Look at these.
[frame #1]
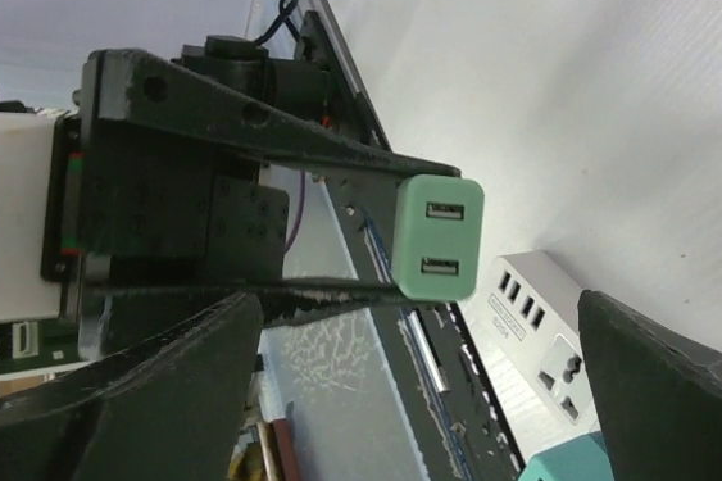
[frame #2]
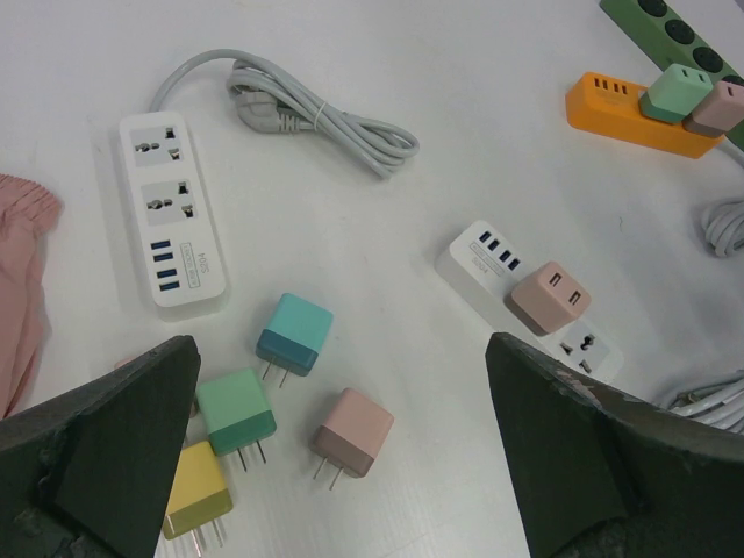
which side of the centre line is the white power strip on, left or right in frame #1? right
